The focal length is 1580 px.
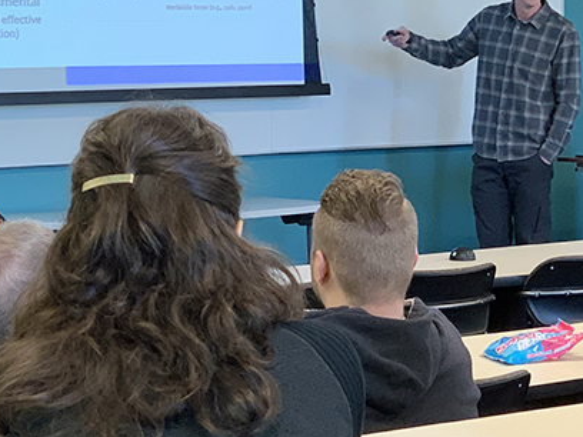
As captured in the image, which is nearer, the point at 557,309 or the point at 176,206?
the point at 176,206

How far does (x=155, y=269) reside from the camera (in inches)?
62.5

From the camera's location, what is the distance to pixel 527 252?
5.25m

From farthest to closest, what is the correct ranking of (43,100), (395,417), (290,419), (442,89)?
(442,89)
(43,100)
(395,417)
(290,419)

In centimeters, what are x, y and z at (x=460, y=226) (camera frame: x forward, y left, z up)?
(837, -89, -4)

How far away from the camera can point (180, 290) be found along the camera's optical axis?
5.19 ft

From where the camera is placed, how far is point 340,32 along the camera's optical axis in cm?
779

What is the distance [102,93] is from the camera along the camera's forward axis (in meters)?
6.97

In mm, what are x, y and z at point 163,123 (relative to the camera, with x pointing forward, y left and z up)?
(1648, 134, 99)

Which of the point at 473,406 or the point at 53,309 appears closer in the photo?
the point at 53,309

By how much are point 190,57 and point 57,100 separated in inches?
27.2

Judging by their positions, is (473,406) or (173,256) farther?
(473,406)

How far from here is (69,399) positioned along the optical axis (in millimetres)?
1489

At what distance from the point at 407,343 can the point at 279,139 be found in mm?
4914

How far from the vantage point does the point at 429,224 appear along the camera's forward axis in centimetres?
825

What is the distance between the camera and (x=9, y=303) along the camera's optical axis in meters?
2.15

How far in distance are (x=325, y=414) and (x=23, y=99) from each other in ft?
17.4

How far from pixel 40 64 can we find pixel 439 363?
4319 mm

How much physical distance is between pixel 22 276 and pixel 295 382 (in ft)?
2.13

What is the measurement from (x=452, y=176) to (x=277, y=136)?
3.87 feet

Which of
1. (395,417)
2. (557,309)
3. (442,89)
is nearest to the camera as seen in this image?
(395,417)

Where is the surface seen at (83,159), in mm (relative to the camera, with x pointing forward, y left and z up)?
(1657, 219, 62)

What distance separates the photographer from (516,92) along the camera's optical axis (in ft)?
24.6
